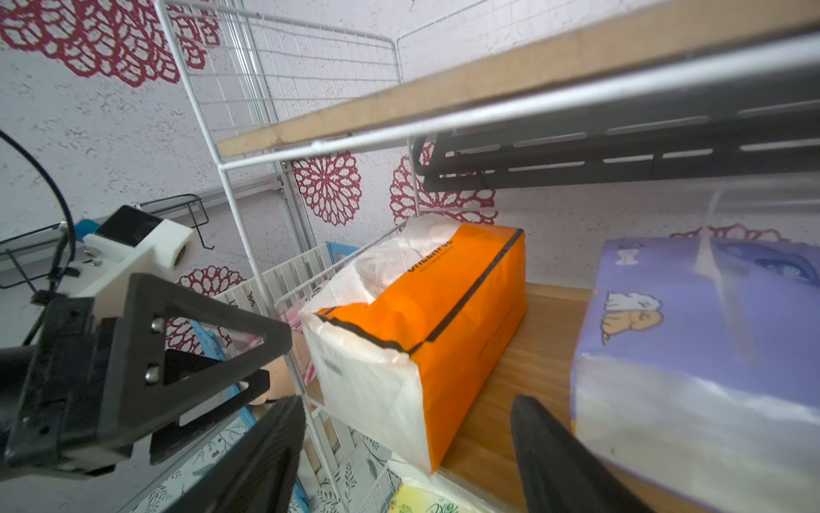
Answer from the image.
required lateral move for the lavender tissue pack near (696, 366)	right
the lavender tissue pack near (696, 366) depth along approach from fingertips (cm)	1.4
